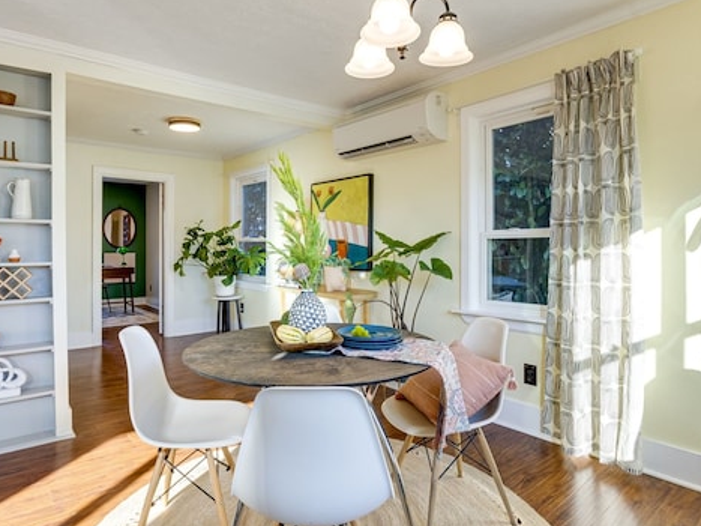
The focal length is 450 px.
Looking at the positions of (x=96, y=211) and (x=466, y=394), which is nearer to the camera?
(x=466, y=394)

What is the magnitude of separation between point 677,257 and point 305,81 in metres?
2.63

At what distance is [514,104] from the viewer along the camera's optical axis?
10.0 feet

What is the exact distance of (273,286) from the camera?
17.8ft

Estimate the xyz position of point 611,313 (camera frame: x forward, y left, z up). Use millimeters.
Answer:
(2543, -1403, -273)

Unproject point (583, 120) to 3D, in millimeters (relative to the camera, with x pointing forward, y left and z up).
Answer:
(2611, -1287, 790)

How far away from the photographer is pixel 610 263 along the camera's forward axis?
2.53 meters

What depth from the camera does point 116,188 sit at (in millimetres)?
8201

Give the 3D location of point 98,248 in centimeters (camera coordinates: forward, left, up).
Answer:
(522, 304, 17)

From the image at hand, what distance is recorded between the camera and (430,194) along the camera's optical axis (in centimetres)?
357

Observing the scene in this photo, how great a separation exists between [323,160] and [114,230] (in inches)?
221

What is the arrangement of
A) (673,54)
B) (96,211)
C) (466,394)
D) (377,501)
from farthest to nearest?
(96,211), (673,54), (466,394), (377,501)

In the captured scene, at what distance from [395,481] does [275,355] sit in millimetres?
949

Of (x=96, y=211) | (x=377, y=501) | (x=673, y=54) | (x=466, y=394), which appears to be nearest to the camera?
(x=377, y=501)

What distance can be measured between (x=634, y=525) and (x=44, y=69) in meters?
3.91

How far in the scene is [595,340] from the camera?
2599 millimetres

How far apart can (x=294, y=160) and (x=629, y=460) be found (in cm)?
389

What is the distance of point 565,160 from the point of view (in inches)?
106

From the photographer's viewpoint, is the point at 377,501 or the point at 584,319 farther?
the point at 584,319

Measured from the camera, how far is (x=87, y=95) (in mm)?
3597

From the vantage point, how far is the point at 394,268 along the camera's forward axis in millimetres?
3363

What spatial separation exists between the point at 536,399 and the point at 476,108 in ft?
6.56

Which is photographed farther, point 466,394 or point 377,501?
point 466,394
